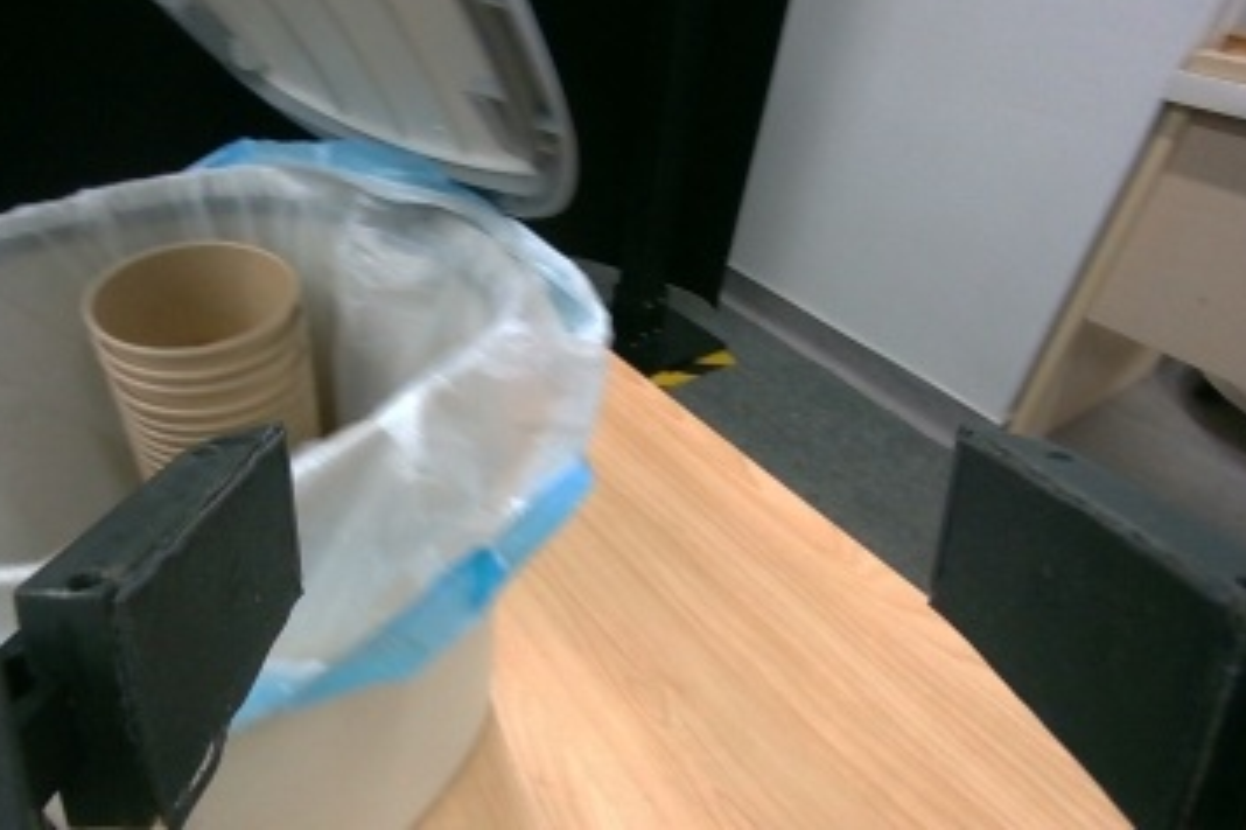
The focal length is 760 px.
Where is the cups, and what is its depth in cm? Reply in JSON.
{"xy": [204, 351], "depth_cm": 25.6}
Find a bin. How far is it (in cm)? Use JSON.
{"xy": [372, 765], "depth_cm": 28.2}
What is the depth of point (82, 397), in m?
0.310
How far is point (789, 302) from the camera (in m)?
1.761
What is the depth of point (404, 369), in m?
0.309
